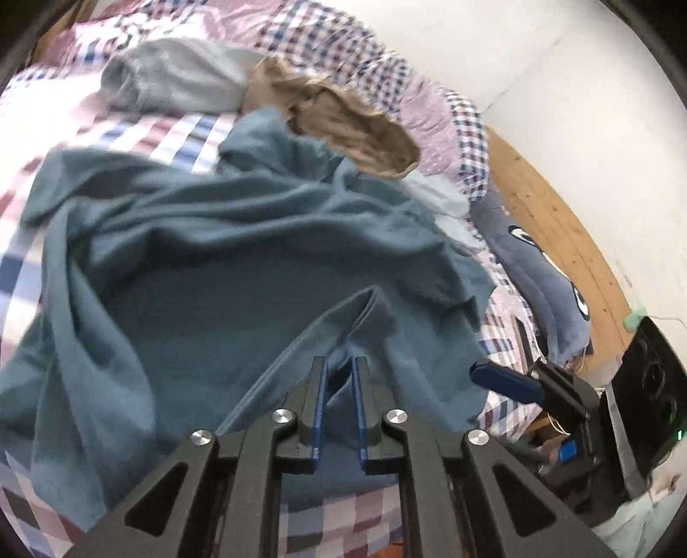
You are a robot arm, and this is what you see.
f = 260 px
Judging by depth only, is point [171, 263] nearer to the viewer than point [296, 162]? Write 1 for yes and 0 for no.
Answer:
1
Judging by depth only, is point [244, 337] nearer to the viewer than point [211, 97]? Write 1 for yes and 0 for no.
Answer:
1
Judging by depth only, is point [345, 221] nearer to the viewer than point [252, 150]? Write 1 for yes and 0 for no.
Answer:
1
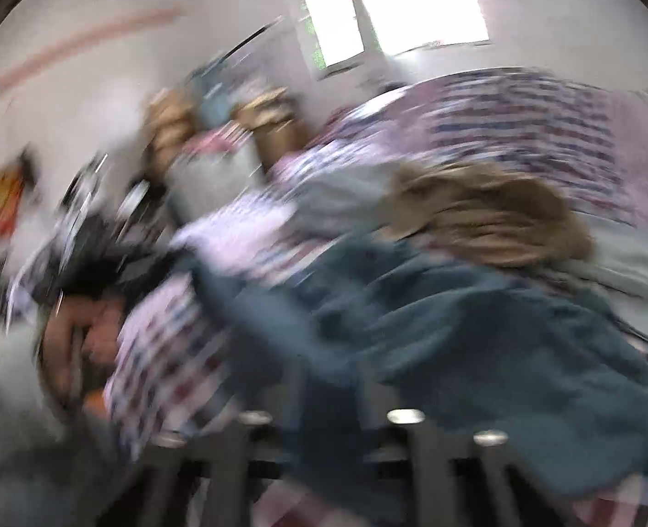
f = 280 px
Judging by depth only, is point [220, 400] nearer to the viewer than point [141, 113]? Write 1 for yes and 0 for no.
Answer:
1
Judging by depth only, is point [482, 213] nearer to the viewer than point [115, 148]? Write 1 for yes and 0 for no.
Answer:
1
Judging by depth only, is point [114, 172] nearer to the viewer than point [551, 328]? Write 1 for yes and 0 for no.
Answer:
0
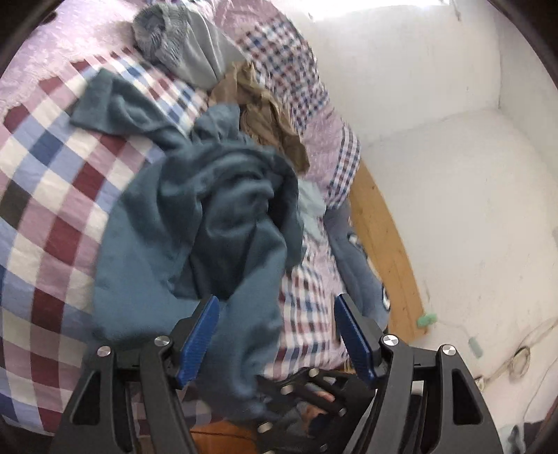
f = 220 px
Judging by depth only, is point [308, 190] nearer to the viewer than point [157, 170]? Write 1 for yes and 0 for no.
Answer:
0
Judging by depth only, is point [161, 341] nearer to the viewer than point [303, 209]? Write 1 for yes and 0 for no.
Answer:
1
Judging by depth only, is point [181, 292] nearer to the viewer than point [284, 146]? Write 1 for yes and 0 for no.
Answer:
1
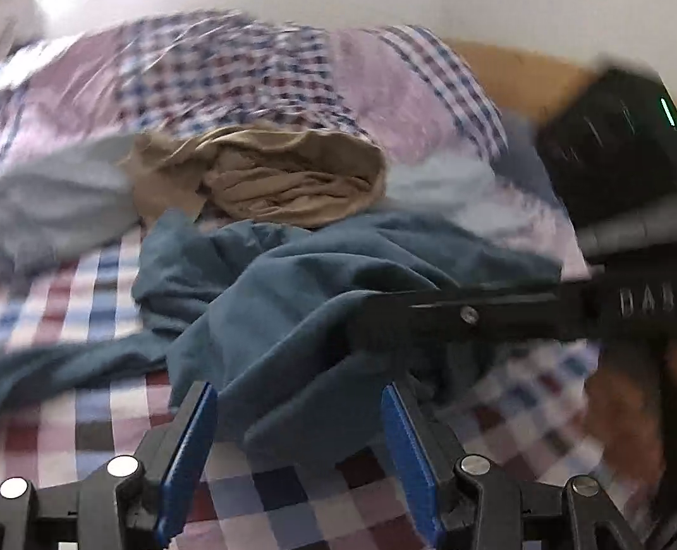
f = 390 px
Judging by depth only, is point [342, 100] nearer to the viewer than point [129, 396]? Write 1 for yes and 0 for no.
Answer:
0
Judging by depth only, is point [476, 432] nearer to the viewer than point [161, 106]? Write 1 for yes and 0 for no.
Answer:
1
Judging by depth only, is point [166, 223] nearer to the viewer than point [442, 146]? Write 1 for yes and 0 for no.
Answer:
1
